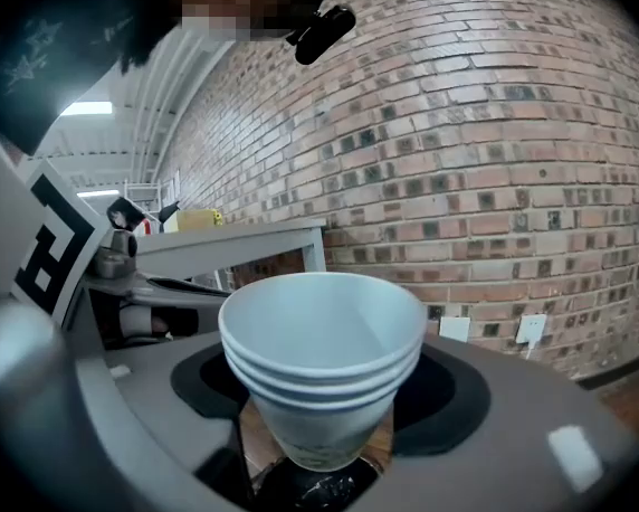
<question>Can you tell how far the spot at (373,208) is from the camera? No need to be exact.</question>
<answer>458 mm</answer>
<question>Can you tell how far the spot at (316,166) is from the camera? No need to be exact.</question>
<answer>528 mm</answer>
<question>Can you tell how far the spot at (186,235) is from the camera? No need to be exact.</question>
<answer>207 mm</answer>
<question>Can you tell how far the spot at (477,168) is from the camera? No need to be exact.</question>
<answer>283 mm</answer>
